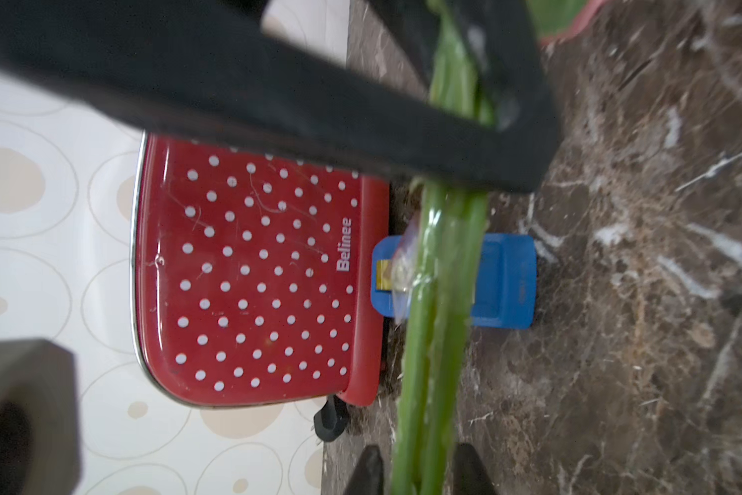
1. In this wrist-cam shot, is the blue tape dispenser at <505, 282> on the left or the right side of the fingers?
right
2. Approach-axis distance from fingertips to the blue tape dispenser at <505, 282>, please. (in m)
0.095
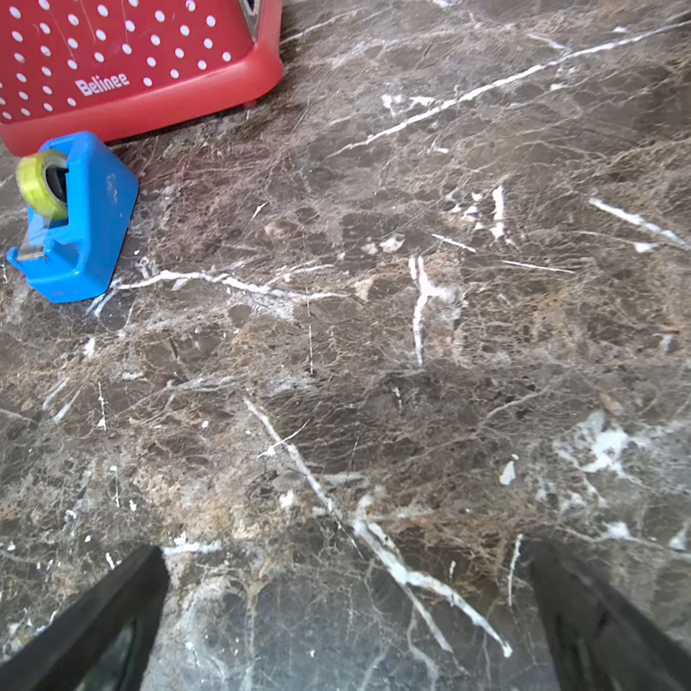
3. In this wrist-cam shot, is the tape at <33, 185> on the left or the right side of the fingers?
left
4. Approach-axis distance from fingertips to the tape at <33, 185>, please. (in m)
0.225
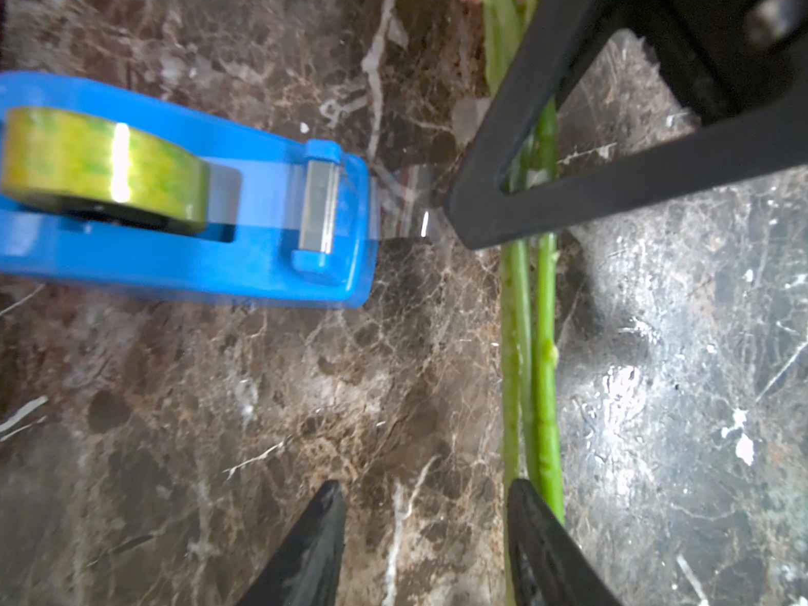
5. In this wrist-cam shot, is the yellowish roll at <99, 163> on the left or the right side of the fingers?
left
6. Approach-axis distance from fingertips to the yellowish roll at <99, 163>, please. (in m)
0.027
